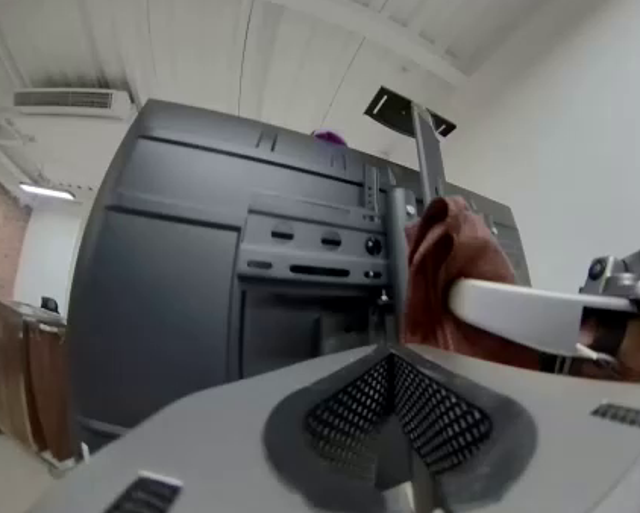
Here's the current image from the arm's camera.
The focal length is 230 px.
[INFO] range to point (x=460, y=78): 41.4in
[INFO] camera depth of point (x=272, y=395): 2.9in
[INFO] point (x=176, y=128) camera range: 15.8in
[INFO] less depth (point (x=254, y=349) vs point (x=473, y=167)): point (x=254, y=349)
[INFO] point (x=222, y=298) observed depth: 13.4in
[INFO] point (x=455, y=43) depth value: 35.9in
